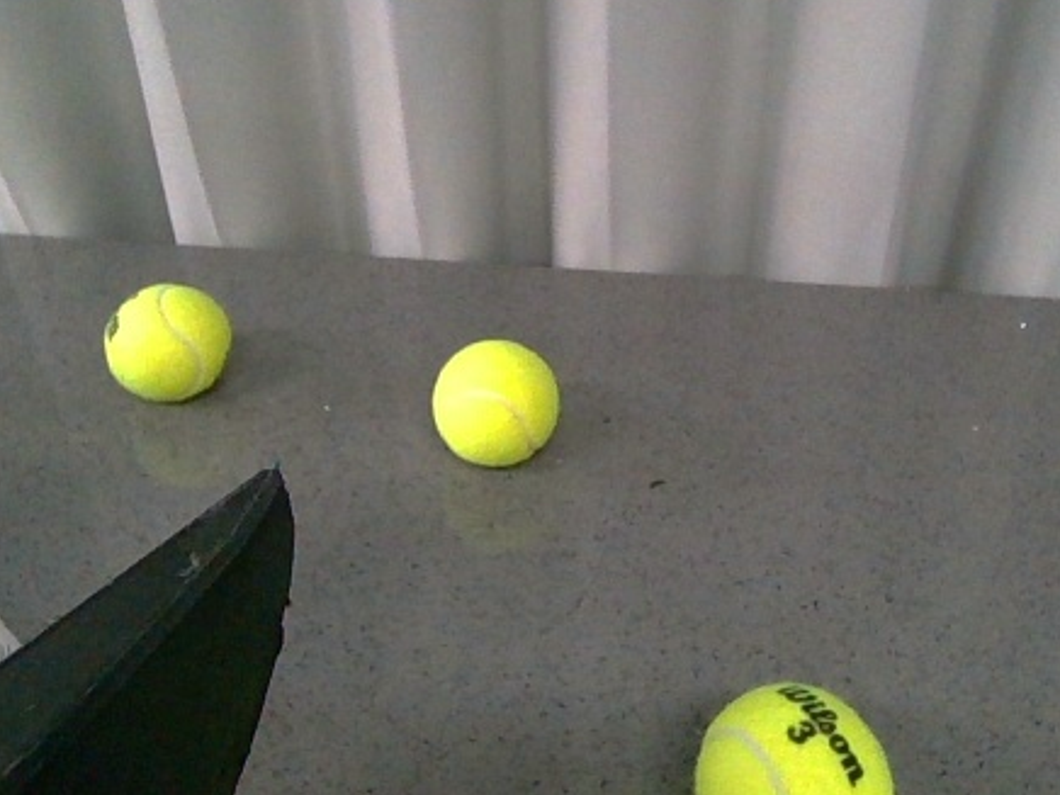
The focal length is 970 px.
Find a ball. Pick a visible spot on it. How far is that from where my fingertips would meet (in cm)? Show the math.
Where the fingertips would meet: at (680, 504), depth ≈ 10.0 cm
Ball: at (793, 784), depth ≈ 31.0 cm
Forward = object depth − fingertip depth = 31.0 − 10.0 = 21.0 cm
Right of the fingertips ≈ 5.3 cm
Down from the fingertips ≈ 13.8 cm
Straight-line distance = √(forward² + right² + down²) = √(21.0² + 5.3² + 13.8²) = 25.7 cm
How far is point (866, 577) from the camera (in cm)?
46.5
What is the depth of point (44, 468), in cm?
52.1
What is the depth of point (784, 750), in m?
0.318
